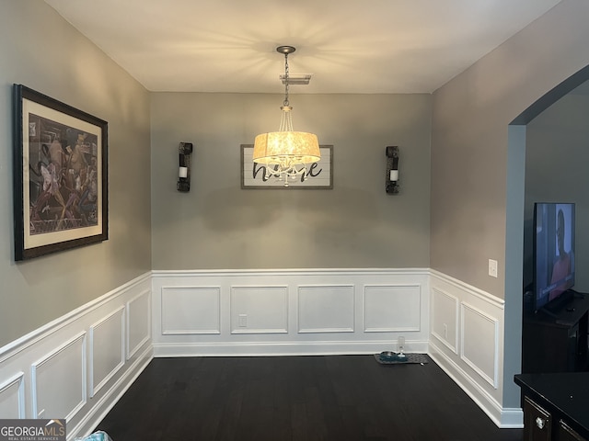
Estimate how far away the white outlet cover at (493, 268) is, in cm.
291.0
